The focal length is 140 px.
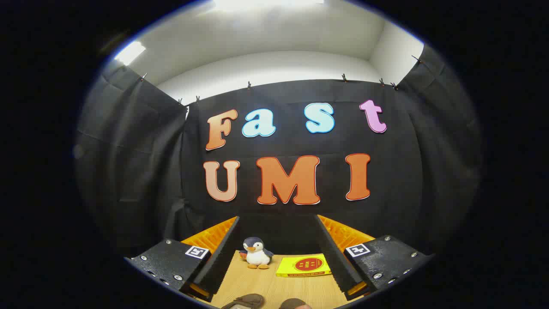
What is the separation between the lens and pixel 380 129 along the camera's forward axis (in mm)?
734

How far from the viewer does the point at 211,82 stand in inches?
50.38

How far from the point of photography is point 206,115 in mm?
1098

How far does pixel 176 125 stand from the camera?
1.04 meters

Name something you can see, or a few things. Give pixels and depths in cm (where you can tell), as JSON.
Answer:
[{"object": "small plush penguin", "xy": [256, 253], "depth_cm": 53.0}, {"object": "wooden table", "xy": [274, 287]}]

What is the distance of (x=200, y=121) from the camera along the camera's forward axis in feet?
3.60

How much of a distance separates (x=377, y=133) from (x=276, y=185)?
0.75 metres

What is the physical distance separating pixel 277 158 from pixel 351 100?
704 millimetres

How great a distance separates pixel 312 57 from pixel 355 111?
3.057 ft

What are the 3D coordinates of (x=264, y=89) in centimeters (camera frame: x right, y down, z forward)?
(-11.2, -65.8, 99.8)

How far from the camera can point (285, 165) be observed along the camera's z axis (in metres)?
0.81

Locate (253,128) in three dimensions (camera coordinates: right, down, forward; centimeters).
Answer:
(-16.9, -24.6, 92.2)

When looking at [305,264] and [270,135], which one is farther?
[270,135]

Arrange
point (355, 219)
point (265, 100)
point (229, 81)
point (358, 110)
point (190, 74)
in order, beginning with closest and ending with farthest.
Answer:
1. point (355, 219)
2. point (358, 110)
3. point (265, 100)
4. point (229, 81)
5. point (190, 74)

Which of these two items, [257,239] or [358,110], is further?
[358,110]

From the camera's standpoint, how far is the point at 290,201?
30.21 inches

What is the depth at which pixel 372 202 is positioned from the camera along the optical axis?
659 millimetres

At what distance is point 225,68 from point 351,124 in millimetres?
1605
